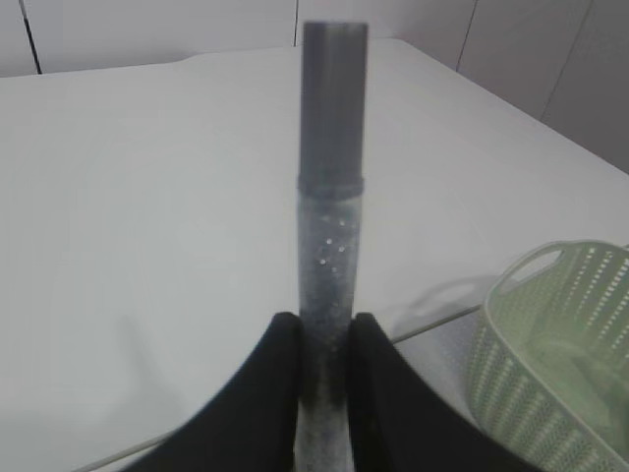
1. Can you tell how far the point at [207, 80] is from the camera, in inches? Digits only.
27.8
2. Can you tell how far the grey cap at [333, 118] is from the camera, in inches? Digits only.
3.9
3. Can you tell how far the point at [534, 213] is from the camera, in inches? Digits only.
20.9
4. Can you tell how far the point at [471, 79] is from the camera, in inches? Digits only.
41.6
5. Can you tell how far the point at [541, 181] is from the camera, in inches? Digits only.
23.0
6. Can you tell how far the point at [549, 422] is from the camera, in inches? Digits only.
9.9
